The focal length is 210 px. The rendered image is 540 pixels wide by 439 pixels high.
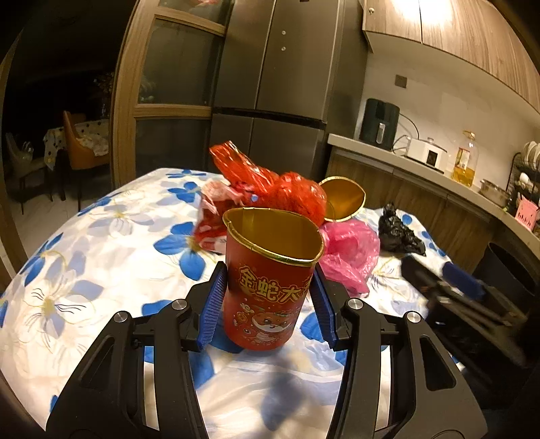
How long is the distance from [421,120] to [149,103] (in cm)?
168.0

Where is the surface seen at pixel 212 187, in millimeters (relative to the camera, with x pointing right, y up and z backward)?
(-59, 30, -215)

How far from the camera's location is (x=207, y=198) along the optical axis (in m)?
0.21

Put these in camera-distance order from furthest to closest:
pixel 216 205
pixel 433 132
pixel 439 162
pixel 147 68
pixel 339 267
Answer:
1. pixel 433 132
2. pixel 439 162
3. pixel 147 68
4. pixel 216 205
5. pixel 339 267

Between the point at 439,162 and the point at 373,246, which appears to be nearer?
the point at 373,246

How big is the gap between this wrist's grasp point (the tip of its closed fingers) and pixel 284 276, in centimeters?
4.3

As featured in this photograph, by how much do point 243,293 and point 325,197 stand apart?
0.13 metres

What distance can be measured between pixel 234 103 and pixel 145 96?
501mm

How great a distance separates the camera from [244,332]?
0.11 metres

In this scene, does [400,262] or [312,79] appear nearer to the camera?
[400,262]

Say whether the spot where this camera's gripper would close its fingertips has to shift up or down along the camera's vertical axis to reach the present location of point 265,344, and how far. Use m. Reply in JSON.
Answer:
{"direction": "down", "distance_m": 0.047}

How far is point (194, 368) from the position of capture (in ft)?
0.34

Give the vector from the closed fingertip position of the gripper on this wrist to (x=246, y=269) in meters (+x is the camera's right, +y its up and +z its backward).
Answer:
(-0.010, 0.009, 0.035)

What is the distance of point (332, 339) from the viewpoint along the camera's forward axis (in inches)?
2.51

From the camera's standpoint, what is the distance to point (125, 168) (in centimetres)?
86.1

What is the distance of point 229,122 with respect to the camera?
3.507 ft

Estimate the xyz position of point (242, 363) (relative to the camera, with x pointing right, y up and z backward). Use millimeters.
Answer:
(-18, -103, -115)

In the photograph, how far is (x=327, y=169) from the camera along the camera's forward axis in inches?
39.05

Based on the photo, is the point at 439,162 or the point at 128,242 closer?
the point at 128,242

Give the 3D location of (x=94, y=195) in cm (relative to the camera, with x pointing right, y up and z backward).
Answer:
(-168.2, 19.7, -146.6)

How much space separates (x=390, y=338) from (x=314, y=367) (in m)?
0.10

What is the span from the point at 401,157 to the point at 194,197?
0.84m

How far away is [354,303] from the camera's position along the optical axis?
74 millimetres

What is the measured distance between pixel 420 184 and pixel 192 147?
1302mm

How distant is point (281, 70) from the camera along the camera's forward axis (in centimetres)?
79.4

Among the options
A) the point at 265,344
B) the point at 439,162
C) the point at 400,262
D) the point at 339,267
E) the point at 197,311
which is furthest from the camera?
the point at 439,162

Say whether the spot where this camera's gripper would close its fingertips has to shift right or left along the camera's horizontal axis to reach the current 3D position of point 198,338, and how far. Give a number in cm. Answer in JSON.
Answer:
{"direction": "left", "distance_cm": 2.5}
